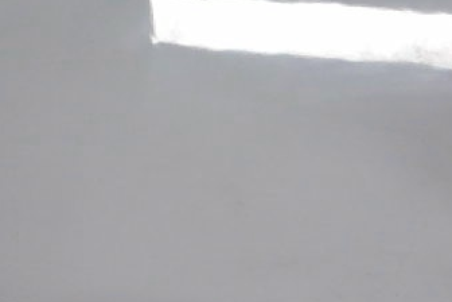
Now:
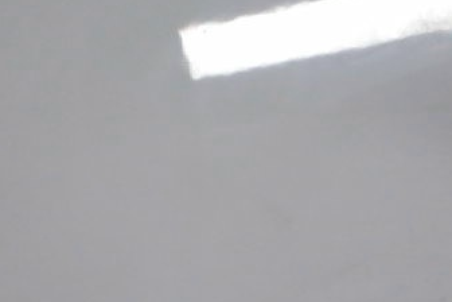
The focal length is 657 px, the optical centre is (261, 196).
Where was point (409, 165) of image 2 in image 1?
[369, 179]
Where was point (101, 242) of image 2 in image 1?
[46, 175]
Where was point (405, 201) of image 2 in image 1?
[357, 212]
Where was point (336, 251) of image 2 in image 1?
[280, 243]
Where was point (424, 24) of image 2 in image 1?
[416, 50]
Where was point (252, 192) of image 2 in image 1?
[212, 165]
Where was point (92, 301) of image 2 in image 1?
[22, 232]
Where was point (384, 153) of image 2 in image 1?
[348, 161]
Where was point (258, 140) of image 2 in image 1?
[231, 117]
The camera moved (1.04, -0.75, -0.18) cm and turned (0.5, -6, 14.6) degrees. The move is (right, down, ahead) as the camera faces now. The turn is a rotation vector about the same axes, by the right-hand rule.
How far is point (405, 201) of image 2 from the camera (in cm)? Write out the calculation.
In image 1: (357, 212)
Lens distortion: small
With the camera's turn undone = (357, 212) rotated by (-0.5, 6, -14.6) degrees = (430, 184)
Disparity in x = 430 - 405 = 25 px
Pixels from centre = 430 - 261 = 169 px
Depth = (focal length · move right - pixels from centre · move ahead) / disparity = (657 · 1.04 - 169 · (-0.18)) / 25 = (683.28 - (-30.42)) / 25 = 713.7 / 25 = 28.5 cm
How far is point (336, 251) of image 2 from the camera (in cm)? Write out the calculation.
In image 1: (280, 243)
Lens distortion: small
With the camera's turn undone = (280, 243) rotated by (-0.5, 6, -14.6) degrees = (361, 234)
Disparity in x = 361 - 336 = 25 px
Pixels from centre = 361 - 261 = 100 px
Depth = (focal length · move right - pixels from centre · move ahead) / disparity = (657 · 1.04 - 100 · (-0.18)) / 25 = (683.28 - (-18)) / 25 = 701.28 / 25 = 28.1 cm
